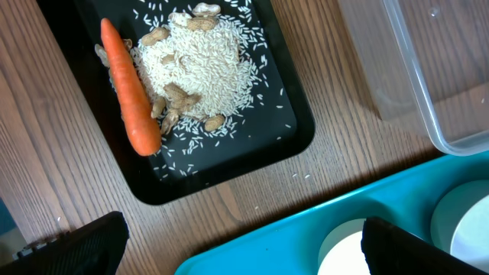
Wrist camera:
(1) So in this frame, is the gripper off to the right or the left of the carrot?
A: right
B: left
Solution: A
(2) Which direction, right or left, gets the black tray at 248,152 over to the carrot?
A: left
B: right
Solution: A
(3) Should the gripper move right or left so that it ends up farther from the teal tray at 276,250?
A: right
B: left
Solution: B
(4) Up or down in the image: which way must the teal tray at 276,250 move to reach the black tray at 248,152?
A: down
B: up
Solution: B
